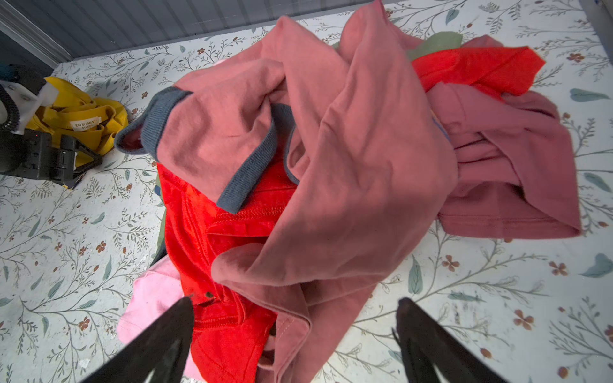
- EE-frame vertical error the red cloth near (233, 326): down 9.1 centimetres
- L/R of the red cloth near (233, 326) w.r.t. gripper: left
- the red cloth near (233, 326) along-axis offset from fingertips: 5.1 centimetres
